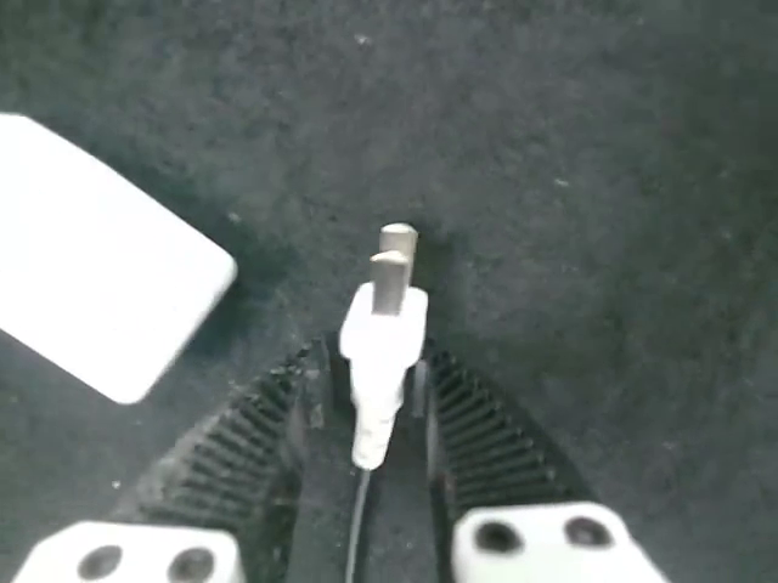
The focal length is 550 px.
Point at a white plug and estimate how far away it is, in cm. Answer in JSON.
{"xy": [384, 327], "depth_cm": 10.5}
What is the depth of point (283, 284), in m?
0.114
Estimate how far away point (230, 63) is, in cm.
10.0
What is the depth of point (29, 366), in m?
0.117
